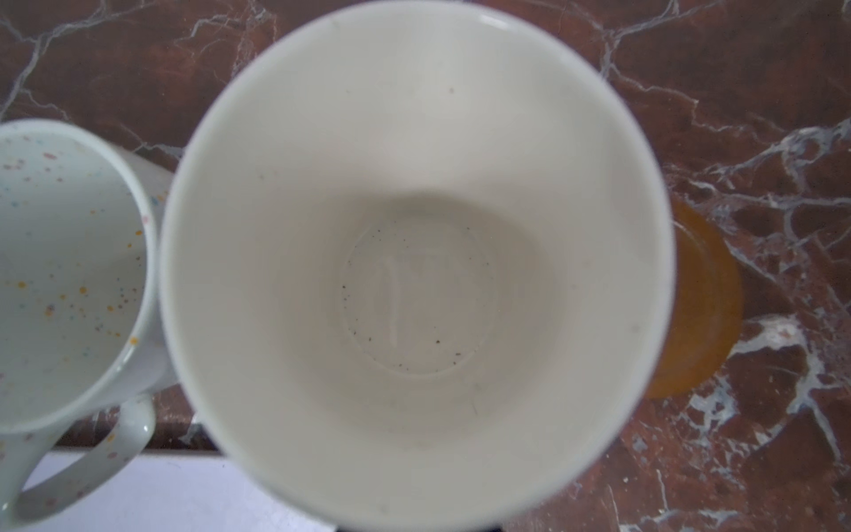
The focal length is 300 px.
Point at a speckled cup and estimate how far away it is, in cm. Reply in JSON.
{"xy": [84, 357], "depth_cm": 12.9}
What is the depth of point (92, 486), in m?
0.118
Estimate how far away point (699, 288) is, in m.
0.170
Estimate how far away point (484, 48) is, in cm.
5.9
